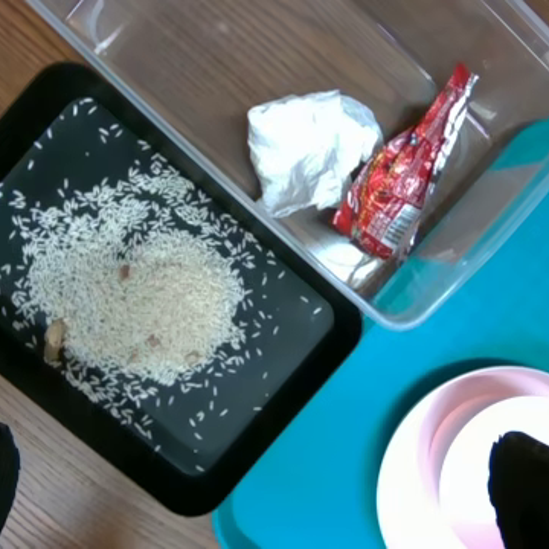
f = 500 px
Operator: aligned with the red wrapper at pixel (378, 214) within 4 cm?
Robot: No
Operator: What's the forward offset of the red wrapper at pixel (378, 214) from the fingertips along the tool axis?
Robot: Estimated 0.242 m.
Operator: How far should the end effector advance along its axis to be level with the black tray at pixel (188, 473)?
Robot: The black tray at pixel (188, 473) is 0.193 m ahead.
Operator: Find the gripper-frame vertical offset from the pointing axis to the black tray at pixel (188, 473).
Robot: For the arm to point straight at the black tray at pixel (188, 473), its up/down shift in the tool frame is 0.220 m down.
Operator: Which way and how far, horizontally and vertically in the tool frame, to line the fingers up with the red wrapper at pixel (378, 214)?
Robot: The sideways and vertical offset from the gripper's axis to the red wrapper at pixel (378, 214) is 0.080 m to the right and 0.035 m down.
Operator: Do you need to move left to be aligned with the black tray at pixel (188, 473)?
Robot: Yes
